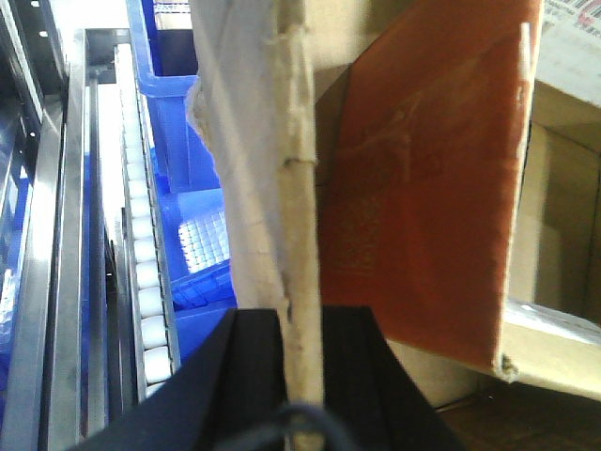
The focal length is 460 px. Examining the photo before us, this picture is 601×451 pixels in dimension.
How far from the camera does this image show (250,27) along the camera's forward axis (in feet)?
0.321

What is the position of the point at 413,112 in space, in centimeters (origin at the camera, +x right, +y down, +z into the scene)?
(4.8, -3.6, 18.2)

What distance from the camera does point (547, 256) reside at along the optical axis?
1.076 feet

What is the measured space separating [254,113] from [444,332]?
0.088 metres

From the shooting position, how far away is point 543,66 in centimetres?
30.4

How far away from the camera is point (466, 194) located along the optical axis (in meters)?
0.141

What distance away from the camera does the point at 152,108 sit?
52.5cm

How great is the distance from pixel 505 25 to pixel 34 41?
663mm

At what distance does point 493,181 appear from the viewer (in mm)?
132

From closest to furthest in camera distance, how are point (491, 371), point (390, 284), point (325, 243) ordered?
1. point (491, 371)
2. point (390, 284)
3. point (325, 243)

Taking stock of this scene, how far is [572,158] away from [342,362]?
0.334m

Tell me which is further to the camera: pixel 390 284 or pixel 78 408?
pixel 78 408

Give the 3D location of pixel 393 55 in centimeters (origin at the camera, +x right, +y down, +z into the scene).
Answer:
(4.5, -6.5, 20.2)

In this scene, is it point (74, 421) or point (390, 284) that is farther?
point (74, 421)

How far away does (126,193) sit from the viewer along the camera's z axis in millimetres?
581

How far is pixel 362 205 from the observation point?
0.219 meters

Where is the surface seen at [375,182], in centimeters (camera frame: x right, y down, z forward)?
(3.8, -1.0, 20.8)

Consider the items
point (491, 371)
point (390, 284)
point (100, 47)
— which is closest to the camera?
point (491, 371)

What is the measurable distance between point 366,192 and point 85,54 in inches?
26.36

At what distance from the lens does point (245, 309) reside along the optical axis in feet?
0.335

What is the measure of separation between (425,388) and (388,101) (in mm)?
191

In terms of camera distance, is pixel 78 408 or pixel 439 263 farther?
pixel 78 408

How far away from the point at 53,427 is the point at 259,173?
360mm
